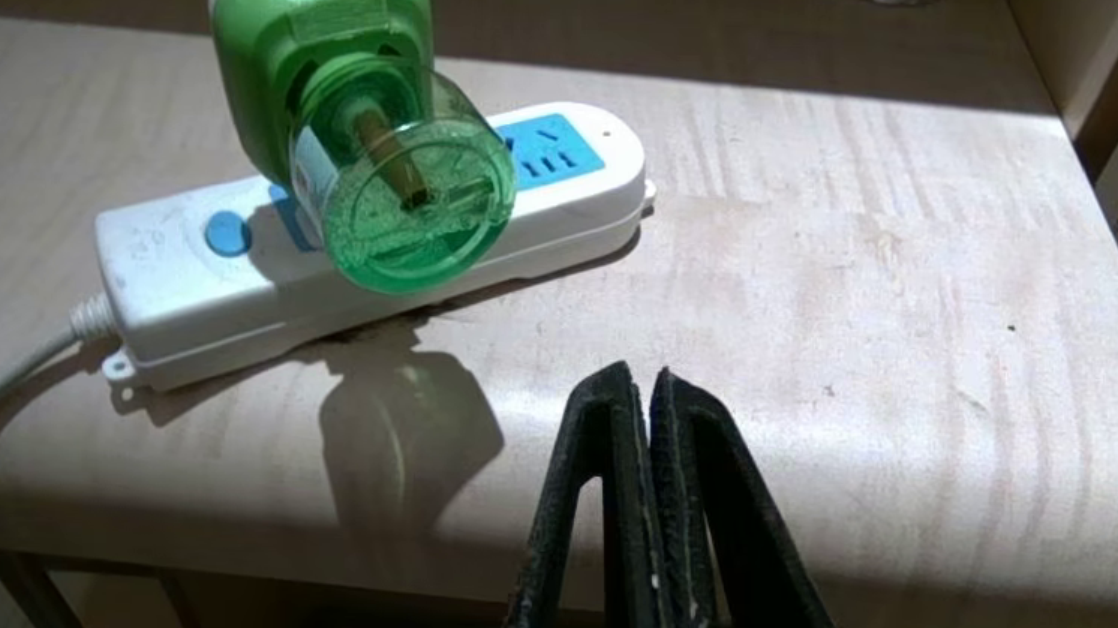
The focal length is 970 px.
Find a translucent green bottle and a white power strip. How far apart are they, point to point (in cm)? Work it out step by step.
Translucent green bottle: at (366, 134), depth ≈ 21.5 cm
White power strip: at (227, 288), depth ≈ 26.9 cm
Gap in the image plane ≈ 5.6 cm
Depth gap = 26.9 - 21.5 = 5.4 cm
Total distance = √(gap in the image plane² + depth gap²) = √(5.6² + 5.4²) = 7.8 cm
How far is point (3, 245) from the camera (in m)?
0.322
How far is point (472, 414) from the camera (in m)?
0.289
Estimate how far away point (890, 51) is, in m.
0.434
